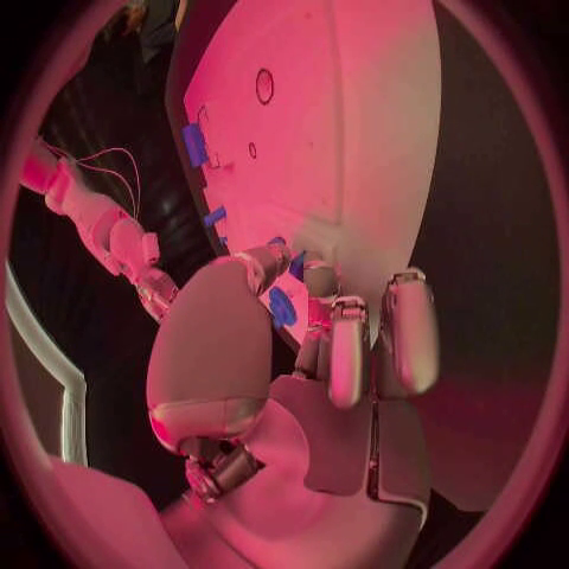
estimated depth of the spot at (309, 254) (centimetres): 14.1
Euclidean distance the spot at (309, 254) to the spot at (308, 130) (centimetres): 8.0
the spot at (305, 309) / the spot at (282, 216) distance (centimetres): 10.5
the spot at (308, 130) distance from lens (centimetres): 8.2
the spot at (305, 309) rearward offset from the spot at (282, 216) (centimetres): 6.3
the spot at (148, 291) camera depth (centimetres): 22.7
